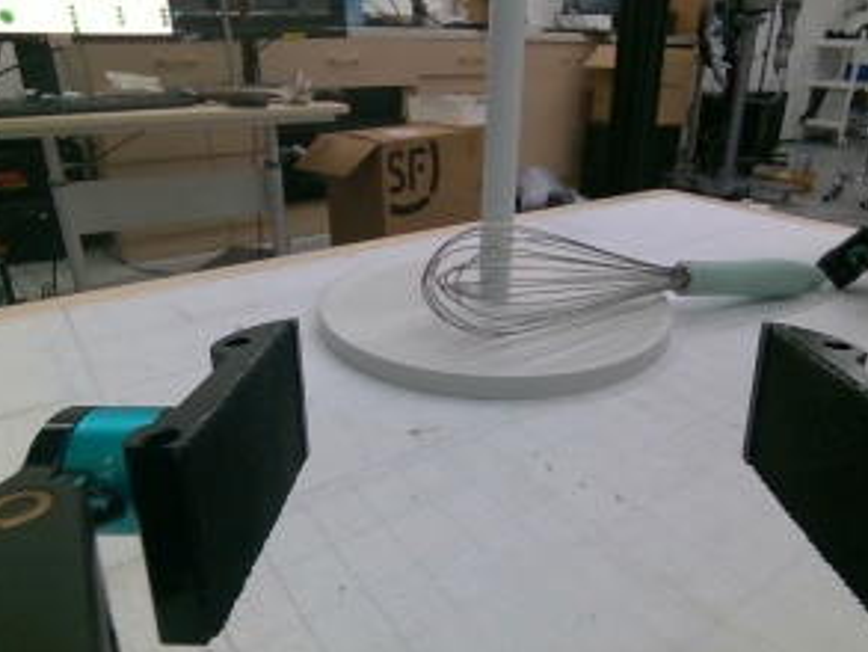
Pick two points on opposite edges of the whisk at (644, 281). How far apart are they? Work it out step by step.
Real span ≈ 27.2 cm
Endpoints: (422, 281), (822, 281)
Span in pixels = 822 − 422 = 400 px
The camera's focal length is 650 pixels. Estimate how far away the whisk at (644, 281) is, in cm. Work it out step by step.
Depth = focal length × real span / span in pixels = 650 × 27.2 / 400 = 44.2 cm
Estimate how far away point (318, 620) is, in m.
0.187
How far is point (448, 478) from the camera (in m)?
0.249
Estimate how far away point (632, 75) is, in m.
1.726
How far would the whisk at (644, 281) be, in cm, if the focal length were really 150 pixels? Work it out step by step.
Depth = focal length × real span / span in pixels = 150 × 27.2 / 400 = 10.2 cm
